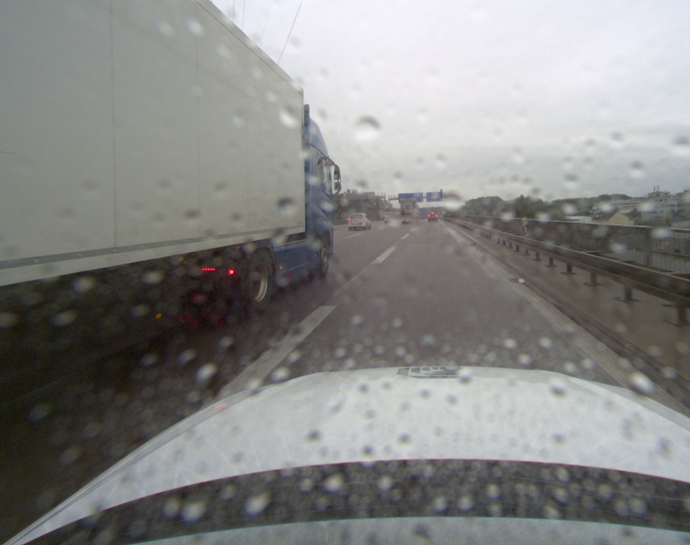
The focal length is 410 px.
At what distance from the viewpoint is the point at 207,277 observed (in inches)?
192

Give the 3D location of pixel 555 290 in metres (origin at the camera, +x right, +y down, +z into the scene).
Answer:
(3.77, 0.37, 6.83)

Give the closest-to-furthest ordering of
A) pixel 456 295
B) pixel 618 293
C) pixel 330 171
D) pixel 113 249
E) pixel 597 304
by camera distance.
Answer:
1. pixel 113 249
2. pixel 597 304
3. pixel 618 293
4. pixel 456 295
5. pixel 330 171

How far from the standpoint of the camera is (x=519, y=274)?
928cm

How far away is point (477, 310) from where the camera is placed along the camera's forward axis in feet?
20.4

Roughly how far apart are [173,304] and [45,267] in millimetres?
1632

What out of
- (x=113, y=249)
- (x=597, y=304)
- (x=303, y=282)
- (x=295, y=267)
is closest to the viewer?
(x=113, y=249)

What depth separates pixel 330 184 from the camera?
980 cm

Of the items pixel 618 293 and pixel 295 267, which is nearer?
pixel 618 293

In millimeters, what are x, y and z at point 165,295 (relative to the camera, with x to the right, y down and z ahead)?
(-1785, 200, 4710)

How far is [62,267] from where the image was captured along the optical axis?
321 cm

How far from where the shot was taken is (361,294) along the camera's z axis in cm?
812

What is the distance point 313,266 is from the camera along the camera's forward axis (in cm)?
937

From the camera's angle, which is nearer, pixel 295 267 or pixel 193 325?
pixel 193 325

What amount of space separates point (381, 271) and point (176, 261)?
7615mm

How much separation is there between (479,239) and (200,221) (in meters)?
17.0

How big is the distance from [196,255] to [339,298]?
3314 millimetres

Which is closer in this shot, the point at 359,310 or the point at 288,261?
the point at 359,310

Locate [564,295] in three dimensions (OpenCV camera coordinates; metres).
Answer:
(3.71, 0.42, 6.45)

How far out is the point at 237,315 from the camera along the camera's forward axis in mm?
5014

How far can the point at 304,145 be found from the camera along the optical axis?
8684 mm

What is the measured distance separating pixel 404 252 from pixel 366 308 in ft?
31.1

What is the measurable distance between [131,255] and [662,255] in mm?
7423
